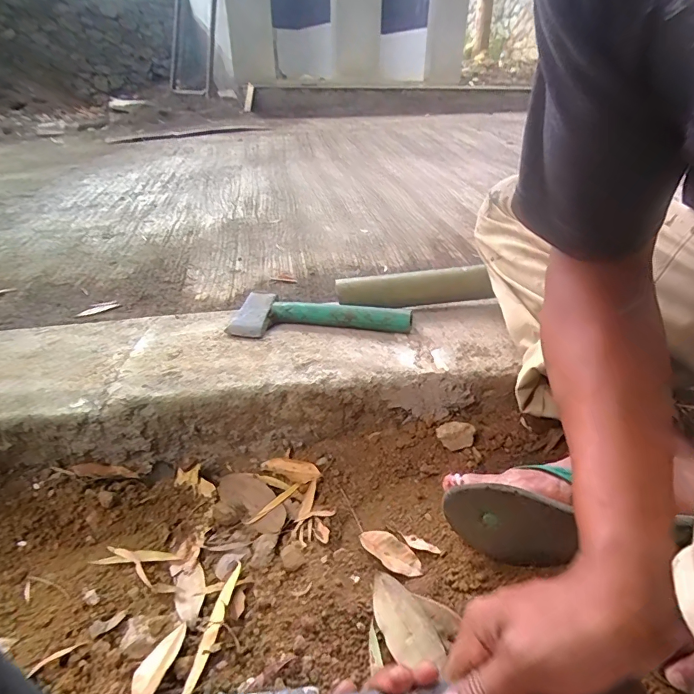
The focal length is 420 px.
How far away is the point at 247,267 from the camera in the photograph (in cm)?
103.2

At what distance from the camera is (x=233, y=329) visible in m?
0.62

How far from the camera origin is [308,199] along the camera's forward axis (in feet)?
5.20

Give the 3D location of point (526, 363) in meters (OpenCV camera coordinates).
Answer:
(0.218, 0.020, 0.510)

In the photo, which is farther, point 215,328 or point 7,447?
point 215,328

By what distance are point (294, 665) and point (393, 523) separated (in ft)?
0.56

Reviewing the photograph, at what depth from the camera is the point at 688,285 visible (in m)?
0.39

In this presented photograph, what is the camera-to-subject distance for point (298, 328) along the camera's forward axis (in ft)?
2.08

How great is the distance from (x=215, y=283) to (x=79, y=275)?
348mm

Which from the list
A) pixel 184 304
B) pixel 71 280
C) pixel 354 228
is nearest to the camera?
pixel 184 304

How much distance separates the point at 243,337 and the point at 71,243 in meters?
0.95

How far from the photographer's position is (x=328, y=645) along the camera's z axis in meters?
0.36

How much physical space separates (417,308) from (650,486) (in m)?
0.46

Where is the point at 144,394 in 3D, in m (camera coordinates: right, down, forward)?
(-0.242, 0.056, 0.502)

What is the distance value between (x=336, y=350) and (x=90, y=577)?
0.36 metres

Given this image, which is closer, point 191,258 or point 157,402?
point 157,402

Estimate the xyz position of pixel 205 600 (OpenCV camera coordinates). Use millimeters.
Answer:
(-136, 243, 404)

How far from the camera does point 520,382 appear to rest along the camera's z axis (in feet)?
1.61

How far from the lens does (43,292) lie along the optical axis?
3.085 feet

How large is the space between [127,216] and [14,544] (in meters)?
1.20

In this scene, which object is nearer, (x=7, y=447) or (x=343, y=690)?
(x=343, y=690)

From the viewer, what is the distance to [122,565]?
438mm

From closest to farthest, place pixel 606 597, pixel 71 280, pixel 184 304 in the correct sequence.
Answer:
pixel 606 597 → pixel 184 304 → pixel 71 280
